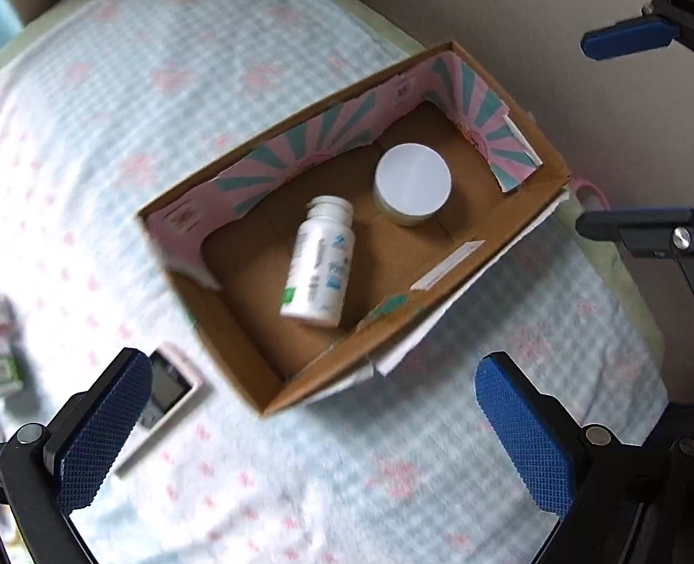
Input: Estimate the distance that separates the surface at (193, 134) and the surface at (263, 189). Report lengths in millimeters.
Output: ~115 millimeters.
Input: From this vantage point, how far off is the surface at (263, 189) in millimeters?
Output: ~339 millimeters.
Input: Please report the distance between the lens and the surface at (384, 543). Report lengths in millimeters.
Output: ~319 millimeters.
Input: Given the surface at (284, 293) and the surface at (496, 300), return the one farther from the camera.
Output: The surface at (496, 300).
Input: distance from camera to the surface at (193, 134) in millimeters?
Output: ~365 millimeters.
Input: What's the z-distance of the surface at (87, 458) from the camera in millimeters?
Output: ~69 millimeters.
